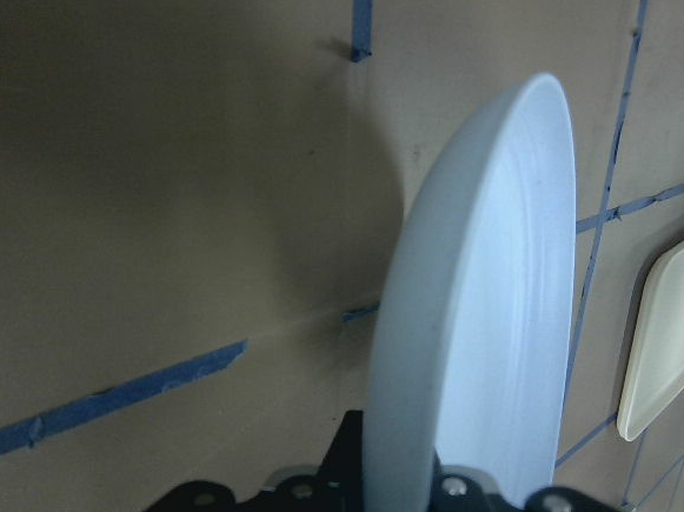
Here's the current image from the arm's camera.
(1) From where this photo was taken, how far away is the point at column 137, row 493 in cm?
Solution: About 22.8 centimeters
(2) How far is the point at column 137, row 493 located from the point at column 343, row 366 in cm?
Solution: About 10.8 centimeters
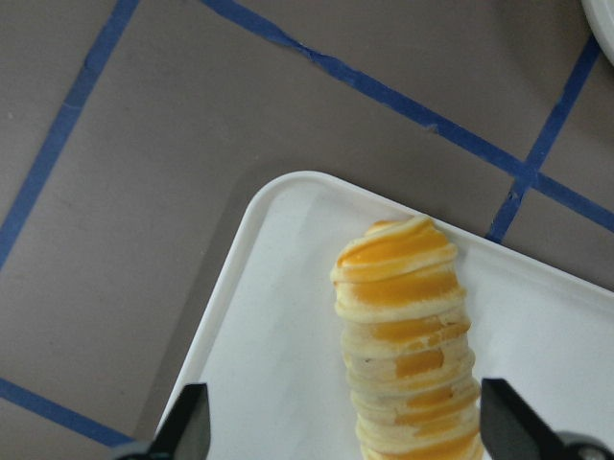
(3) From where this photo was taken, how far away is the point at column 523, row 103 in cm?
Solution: About 24.6 centimeters
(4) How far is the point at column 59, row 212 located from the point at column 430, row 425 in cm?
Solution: About 21.6 centimeters
